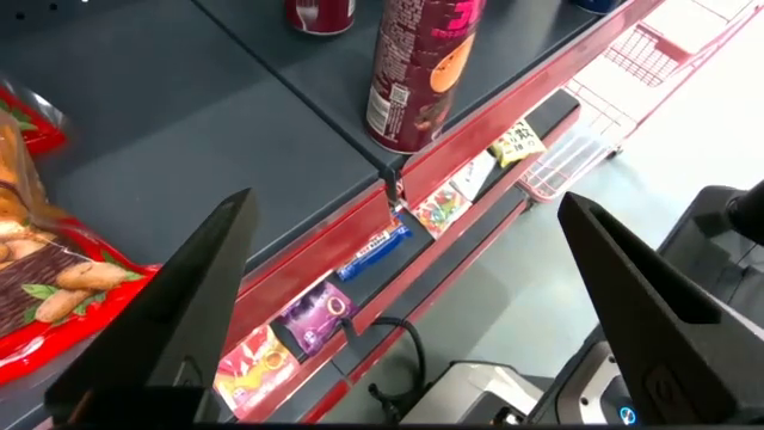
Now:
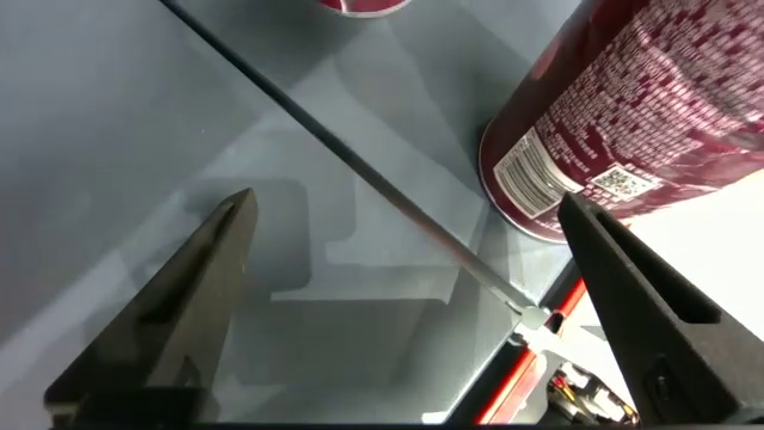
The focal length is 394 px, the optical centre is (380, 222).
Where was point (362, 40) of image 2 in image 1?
[322, 55]
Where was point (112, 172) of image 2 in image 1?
[188, 90]
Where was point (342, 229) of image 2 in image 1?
[297, 126]
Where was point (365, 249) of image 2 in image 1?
[307, 134]
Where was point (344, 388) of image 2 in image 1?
[286, 184]
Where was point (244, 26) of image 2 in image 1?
[263, 42]
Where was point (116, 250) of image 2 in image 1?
[184, 119]
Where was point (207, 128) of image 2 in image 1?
[237, 79]
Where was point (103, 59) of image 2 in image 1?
[191, 46]
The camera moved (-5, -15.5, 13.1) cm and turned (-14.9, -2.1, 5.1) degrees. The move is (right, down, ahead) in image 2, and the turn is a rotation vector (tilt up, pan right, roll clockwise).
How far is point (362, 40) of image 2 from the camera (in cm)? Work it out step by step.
Same point in image 1: (322, 55)
Lens distortion: small
Corrected for the turn = (322, 55) rotated by (14.9, 2.1, -5.1) degrees = (307, -76)
Disparity in y = -76 − 40 = -116 px
Pixels from centre = -76 − 222 = -298 px
Depth = (focal length × move down − pixels from centre × move ahead) / disparity = (394 × (-15.5) − (-298) × 13.1) / (-116) = (-6107 − (-3903.8)) / (-116) = -2203.2 / (-116) = 19.0 cm
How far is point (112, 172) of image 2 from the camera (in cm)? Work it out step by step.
Same point in image 1: (188, 90)
Lens distortion: small
Corrected for the turn = (188, 90) rotated by (14.9, 2.1, -5.1) degrees = (166, -14)
Disparity in y = -14 − 172 = -186 px
Pixels from centre = -14 − 222 = -236 px
Depth = (focal length × move down − pixels from centre × move ahead) / disparity = (394 × (-15.5) − (-236) × 13.1) / (-186) = (-6107 − (-3091.6)) / (-186) = -3015.4 / (-186) = 16.2 cm
